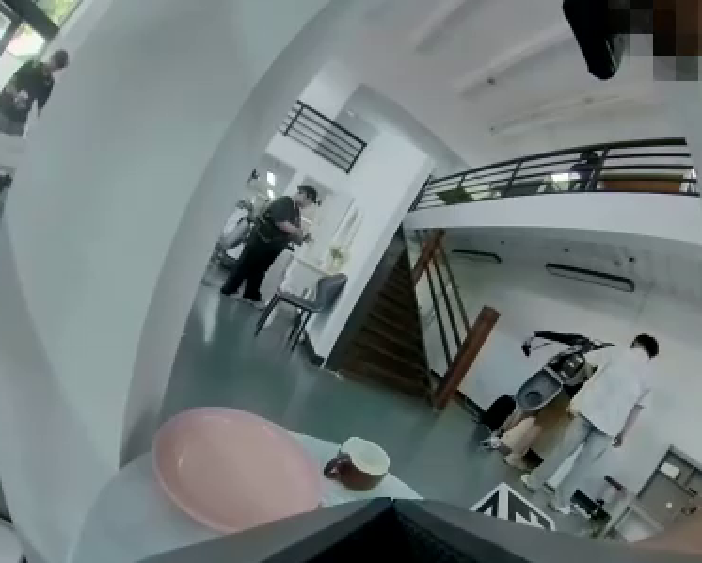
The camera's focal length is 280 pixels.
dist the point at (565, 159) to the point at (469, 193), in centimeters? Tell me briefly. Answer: The real-world distance between the point at (565, 159) and the point at (469, 193) is approximately 162cm.
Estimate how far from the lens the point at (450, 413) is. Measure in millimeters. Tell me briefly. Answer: Relative to the camera, the point at (450, 413) sits at a depth of 2831mm.
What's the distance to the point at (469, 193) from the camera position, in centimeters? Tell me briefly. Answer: The point at (469, 193) has a depth from the camera of 454cm.
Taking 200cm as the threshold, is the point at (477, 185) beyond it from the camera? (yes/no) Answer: Yes
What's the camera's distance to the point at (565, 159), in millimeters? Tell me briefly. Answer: The range from the camera to the point at (565, 159) is 3146mm.
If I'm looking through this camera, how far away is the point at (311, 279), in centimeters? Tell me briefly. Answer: From where the picture was taken, the point at (311, 279) is about 279cm away.
